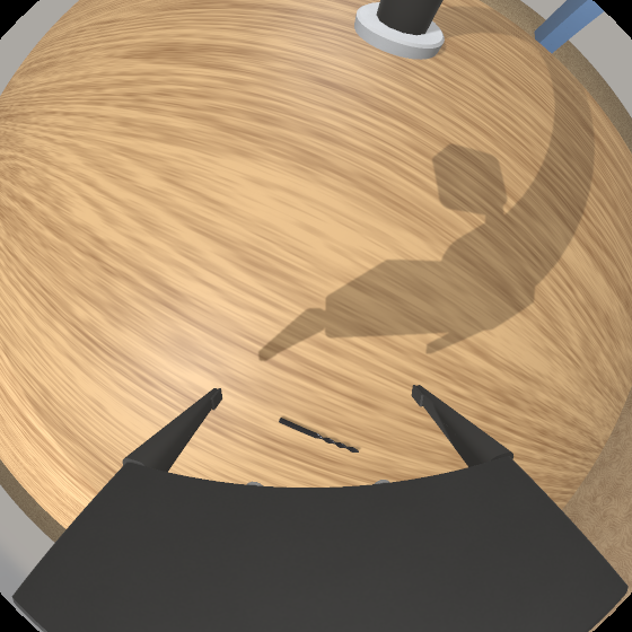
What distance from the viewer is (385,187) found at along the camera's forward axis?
165mm

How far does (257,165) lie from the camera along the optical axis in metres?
0.160

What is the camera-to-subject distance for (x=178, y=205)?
0.531 ft

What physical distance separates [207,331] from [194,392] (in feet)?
0.163

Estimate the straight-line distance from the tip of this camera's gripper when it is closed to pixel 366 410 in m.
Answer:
0.063

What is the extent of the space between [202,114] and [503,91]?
0.302 meters

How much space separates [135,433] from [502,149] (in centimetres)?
42.4

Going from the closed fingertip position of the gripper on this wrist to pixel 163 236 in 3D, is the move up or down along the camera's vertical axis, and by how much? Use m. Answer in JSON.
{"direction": "up", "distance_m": 0.102}

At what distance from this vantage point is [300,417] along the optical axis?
18.2 centimetres

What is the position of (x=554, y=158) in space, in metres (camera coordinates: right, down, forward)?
(0.261, -0.172, 0.161)

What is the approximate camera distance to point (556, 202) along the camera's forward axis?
0.168 m

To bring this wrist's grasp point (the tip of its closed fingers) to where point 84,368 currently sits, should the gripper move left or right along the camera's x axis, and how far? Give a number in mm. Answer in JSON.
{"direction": "left", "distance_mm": 218}

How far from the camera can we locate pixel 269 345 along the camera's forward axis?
0.175 metres

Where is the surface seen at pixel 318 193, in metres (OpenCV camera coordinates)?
(0.002, -0.083, 0.164)

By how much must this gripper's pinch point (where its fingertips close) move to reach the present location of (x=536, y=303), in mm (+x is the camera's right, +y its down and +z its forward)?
(200, -55, 39)

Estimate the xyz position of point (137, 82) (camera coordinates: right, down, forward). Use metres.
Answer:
(-0.180, -0.234, 0.142)

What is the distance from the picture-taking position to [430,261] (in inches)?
6.76

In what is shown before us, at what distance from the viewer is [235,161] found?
159 millimetres

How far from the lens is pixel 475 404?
0.187m

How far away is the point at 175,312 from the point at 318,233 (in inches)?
4.57

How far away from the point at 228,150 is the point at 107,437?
282mm

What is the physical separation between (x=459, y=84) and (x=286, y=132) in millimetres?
183
